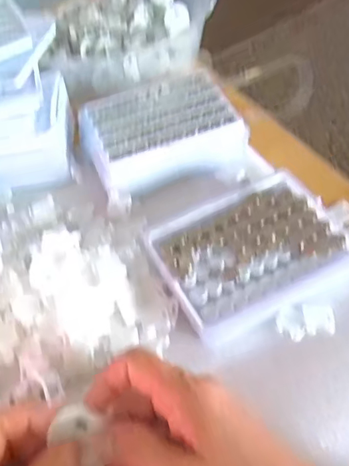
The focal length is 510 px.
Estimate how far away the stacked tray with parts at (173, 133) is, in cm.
45.1
